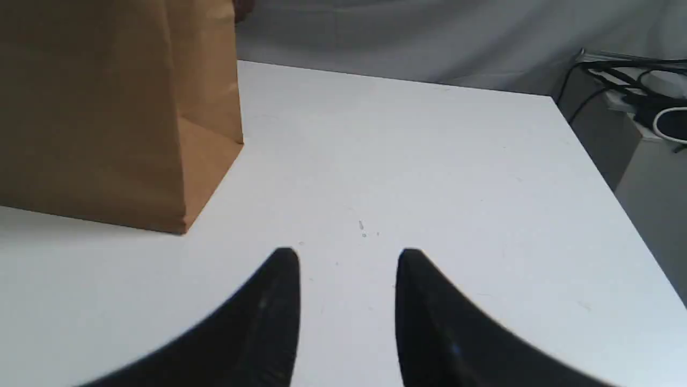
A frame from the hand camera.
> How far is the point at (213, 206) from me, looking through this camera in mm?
379
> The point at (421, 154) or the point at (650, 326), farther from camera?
point at (421, 154)
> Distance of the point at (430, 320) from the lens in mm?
83
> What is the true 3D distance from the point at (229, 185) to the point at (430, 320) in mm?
341
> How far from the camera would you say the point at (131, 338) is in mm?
275
